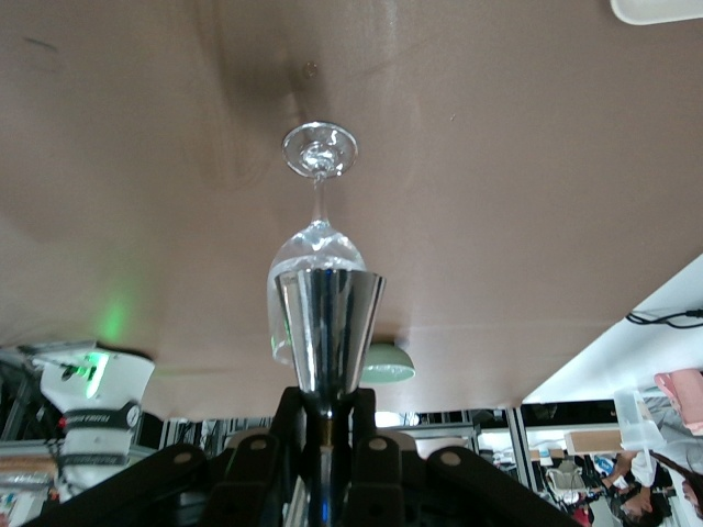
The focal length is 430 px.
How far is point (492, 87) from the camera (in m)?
0.340
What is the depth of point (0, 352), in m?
0.837
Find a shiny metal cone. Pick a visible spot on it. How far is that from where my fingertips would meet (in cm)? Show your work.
Where the fingertips would meet: pixel (328, 429), depth ≈ 16.4 cm
Shiny metal cone: pixel (331, 304), depth ≈ 14.5 cm
Ahead = object depth - fingertip depth = 14.5 - 16.4 = -1.9 cm
Right of the fingertips ≈ 0.2 cm
Down from the fingertips ≈ -5.0 cm
Total distance = sqrt(ahead^2 + right^2 + down^2) = sqrt((-1.9)^2 + 0.2^2 + (-5.0)^2) = 5.4 cm
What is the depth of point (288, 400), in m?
0.149
